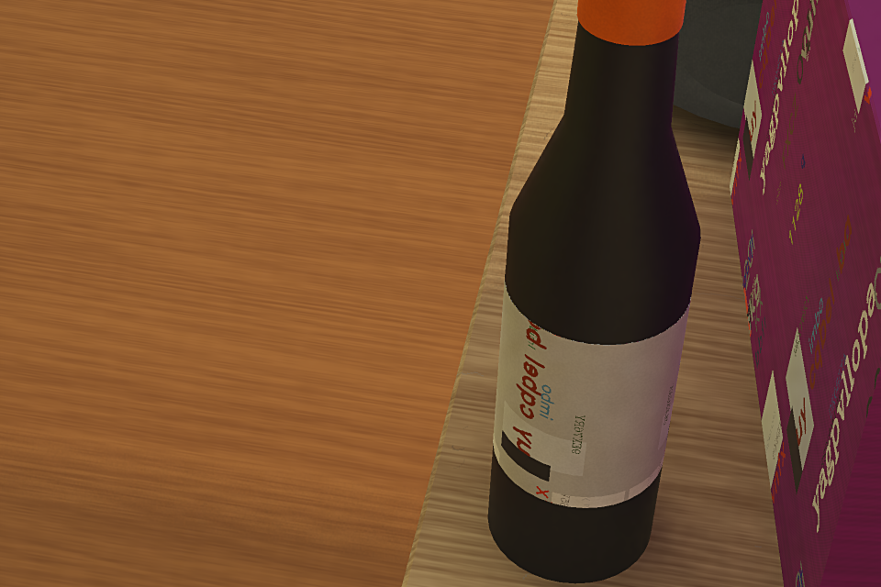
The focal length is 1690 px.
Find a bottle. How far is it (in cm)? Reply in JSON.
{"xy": [596, 307], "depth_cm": 51.0}
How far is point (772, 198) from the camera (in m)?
0.660
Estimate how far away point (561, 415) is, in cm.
54.2
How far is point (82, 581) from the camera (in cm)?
147.7
